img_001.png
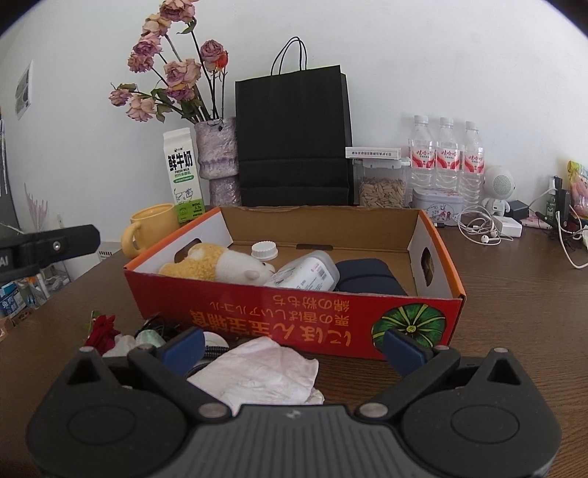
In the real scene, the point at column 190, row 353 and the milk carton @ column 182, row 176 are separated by 23 inches, point to point.
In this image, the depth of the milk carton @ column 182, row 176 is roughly 24 inches.
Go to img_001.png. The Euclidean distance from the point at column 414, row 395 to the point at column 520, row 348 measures 10 inches.
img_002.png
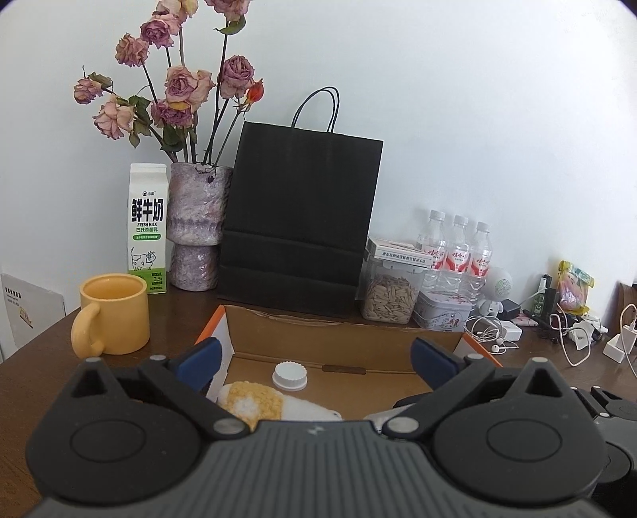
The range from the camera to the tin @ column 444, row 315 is 21 inches.
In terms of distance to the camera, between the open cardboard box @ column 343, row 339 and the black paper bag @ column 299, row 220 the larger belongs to the black paper bag.
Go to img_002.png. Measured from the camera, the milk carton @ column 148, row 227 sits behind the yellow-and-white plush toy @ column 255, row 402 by 9 inches.
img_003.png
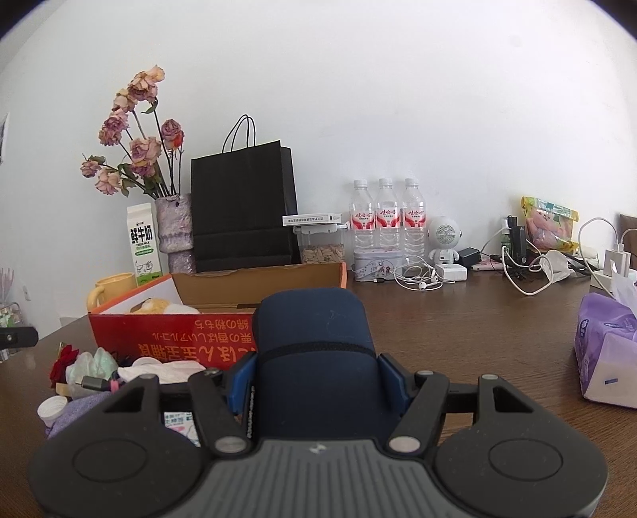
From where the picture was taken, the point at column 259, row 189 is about 25 inches away.
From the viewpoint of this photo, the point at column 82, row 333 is 17 inches away.
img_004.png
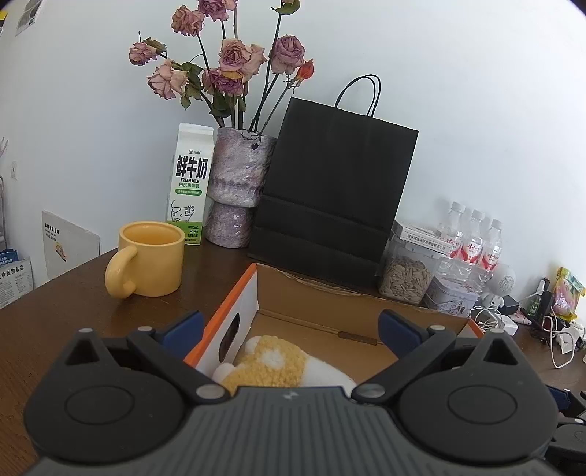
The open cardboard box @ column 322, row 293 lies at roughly 14 inches from the camera.
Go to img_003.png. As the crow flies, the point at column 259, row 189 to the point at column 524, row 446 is 26 inches.
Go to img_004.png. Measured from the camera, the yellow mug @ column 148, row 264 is 12 inches away.
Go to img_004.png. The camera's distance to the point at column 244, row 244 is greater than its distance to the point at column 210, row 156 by 4 inches.
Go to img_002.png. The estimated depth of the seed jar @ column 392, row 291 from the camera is 21 inches.
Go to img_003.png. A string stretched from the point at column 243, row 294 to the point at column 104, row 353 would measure 12 inches.
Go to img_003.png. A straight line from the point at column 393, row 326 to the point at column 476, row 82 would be 29 inches long.
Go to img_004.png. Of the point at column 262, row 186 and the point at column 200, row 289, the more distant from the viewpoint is the point at column 262, row 186.
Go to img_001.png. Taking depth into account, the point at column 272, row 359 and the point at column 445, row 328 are 5 inches apart.
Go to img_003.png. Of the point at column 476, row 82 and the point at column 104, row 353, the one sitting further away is the point at column 476, row 82.
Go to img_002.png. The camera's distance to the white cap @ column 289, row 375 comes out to 13 inches.
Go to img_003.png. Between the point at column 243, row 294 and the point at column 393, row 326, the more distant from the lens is the point at column 243, row 294.
